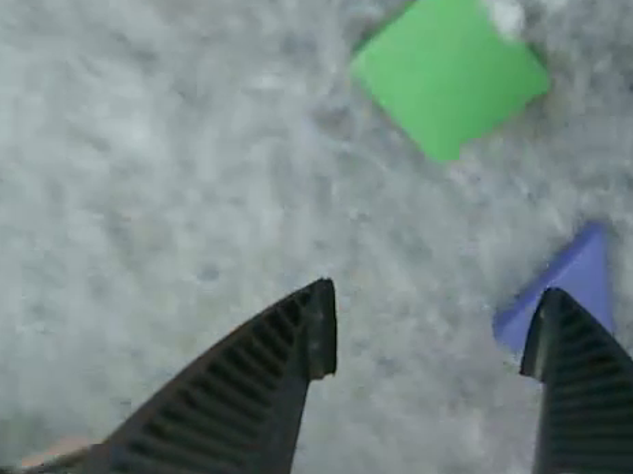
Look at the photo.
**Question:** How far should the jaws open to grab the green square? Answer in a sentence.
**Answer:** A grasp on the green square requires a jaw opening of about 32 millimeters.

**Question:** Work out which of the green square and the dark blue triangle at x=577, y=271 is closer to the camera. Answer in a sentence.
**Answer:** Depth-wise, of the green square and the dark blue triangle at x=577, y=271, the nearer is the green square.

